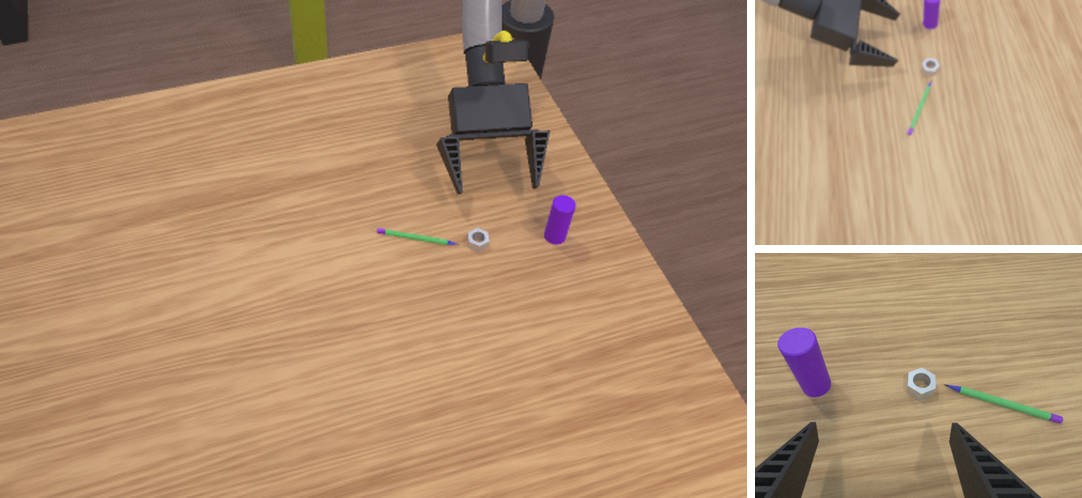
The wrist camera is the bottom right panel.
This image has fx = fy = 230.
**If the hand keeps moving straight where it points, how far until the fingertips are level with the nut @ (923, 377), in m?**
~0.070 meters

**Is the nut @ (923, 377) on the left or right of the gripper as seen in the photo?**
right

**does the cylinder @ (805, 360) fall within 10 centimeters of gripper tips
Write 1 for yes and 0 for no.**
1

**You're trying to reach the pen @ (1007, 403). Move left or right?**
right

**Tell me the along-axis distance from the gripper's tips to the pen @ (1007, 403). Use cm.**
~4.8 centimeters

